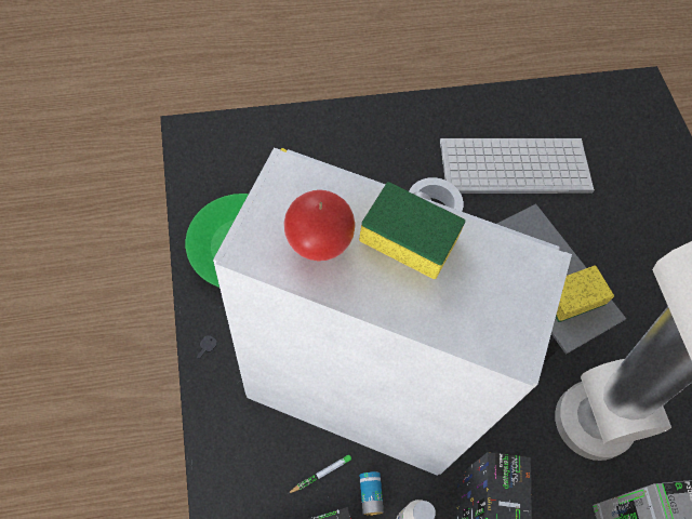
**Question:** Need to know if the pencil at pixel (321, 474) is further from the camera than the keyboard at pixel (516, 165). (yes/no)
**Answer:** No

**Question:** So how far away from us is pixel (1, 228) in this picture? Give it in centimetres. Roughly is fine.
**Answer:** 222 centimeters

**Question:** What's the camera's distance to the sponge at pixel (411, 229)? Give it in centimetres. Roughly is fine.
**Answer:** 70 centimeters

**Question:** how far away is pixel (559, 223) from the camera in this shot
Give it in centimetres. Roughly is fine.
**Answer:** 137 centimeters

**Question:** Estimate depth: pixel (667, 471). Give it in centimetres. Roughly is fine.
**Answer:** 116 centimeters

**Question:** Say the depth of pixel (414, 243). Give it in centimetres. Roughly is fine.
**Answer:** 69 centimeters

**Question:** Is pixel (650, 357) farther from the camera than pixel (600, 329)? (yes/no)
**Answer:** No

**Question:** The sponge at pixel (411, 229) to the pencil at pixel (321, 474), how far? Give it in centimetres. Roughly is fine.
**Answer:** 57 centimeters

